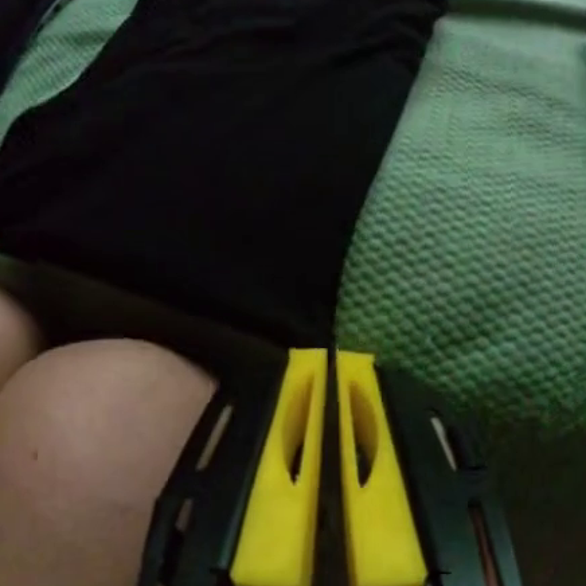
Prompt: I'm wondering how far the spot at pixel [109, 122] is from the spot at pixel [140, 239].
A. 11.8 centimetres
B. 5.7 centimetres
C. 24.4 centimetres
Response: A

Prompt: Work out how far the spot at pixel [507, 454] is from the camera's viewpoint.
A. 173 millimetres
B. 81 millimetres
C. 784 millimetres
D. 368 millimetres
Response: A

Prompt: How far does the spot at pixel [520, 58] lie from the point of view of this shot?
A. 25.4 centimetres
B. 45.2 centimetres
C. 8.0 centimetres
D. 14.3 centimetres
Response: A

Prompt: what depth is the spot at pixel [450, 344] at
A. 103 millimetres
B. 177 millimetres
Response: B

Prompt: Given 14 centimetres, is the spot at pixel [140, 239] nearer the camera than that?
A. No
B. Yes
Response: A

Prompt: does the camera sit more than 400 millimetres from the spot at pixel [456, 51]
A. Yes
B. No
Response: B

